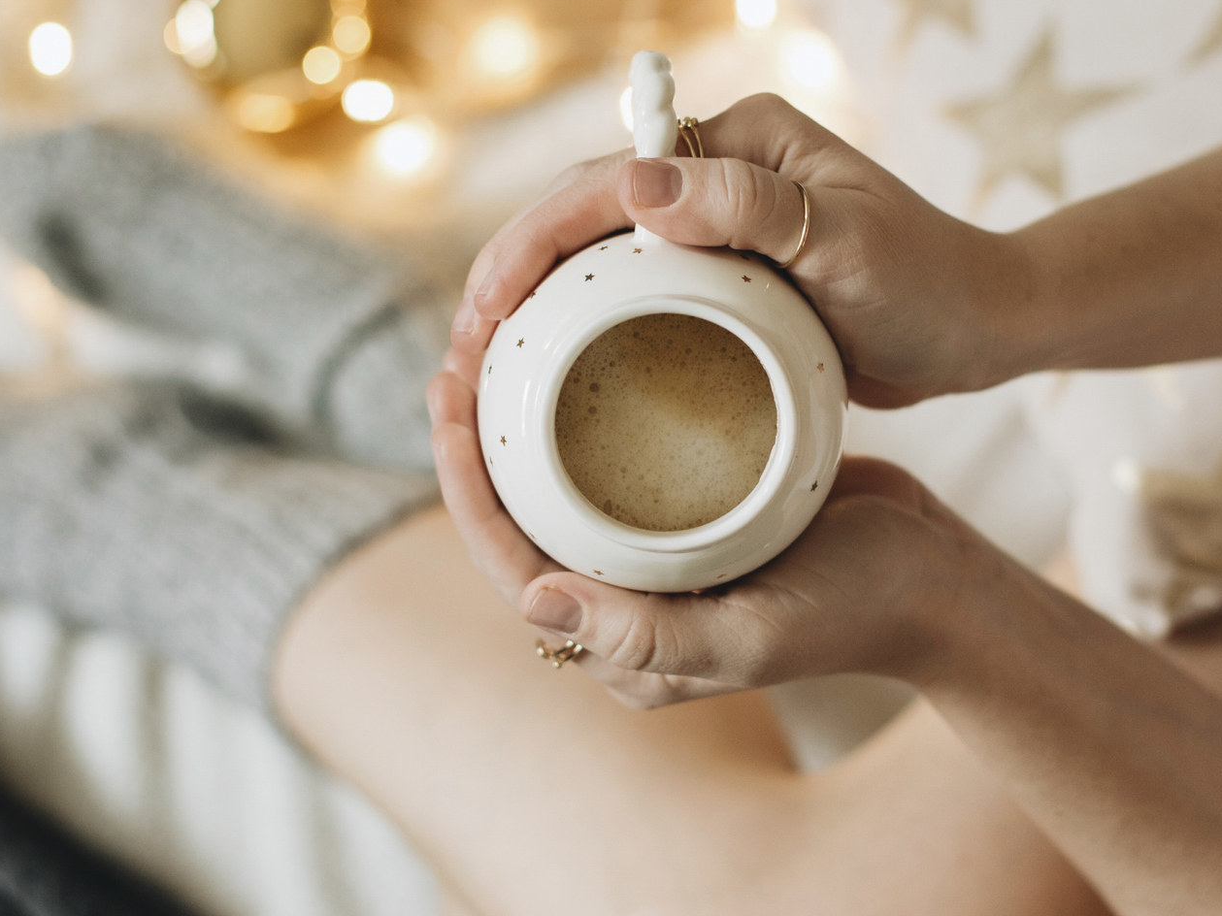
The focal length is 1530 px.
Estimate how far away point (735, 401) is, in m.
0.42
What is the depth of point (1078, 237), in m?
0.53
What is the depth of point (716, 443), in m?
0.42
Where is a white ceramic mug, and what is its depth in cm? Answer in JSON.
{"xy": [630, 297], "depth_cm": 40.8}
